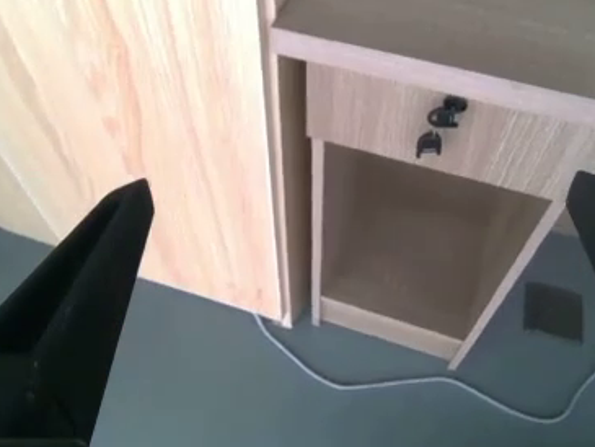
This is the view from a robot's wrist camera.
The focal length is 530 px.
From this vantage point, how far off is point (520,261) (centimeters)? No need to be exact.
65
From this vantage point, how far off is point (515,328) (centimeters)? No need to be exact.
101
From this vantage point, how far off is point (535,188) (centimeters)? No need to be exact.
52
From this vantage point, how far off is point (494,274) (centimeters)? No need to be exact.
77
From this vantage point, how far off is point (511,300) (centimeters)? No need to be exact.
104
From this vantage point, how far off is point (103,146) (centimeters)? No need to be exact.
67
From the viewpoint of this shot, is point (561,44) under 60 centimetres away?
yes
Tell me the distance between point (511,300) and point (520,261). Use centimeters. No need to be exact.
43
